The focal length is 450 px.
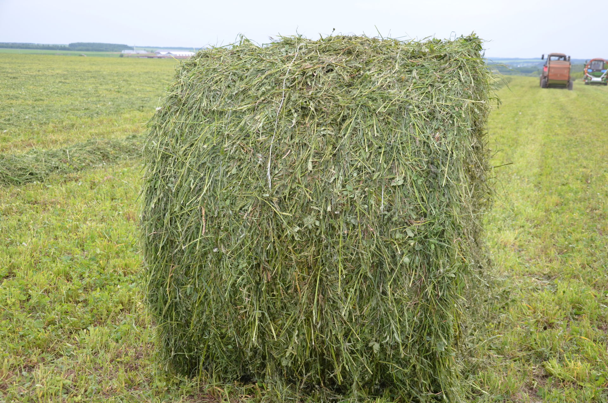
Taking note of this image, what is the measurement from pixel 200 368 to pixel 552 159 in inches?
364

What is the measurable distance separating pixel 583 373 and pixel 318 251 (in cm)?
227

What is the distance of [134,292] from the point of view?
4328 millimetres

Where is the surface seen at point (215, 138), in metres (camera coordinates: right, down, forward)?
(-0.60, -0.42, 3.03)

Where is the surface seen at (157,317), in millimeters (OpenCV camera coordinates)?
(-1073, 852, 3307)

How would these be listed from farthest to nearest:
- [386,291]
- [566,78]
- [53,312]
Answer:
1. [566,78]
2. [53,312]
3. [386,291]

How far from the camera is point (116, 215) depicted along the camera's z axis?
592 cm

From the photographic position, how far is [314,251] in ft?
9.16

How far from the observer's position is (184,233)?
3.03m

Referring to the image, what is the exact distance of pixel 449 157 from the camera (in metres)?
2.83

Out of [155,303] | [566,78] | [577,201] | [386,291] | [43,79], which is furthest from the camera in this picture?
[566,78]

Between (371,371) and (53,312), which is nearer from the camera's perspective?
(371,371)

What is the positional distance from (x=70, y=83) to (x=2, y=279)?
1926cm

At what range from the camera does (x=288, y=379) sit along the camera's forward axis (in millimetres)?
3156

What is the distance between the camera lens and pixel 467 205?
3.05 meters

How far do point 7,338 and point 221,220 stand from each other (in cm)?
215

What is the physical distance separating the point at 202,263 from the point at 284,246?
0.61 meters

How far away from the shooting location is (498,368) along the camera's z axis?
3.47 m

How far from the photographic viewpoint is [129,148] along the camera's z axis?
925 centimetres

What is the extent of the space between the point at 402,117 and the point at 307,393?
2.01 metres

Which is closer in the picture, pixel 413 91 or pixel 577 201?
pixel 413 91

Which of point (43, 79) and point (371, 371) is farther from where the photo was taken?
point (43, 79)

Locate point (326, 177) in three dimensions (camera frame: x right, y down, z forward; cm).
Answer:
(14, -15, 280)
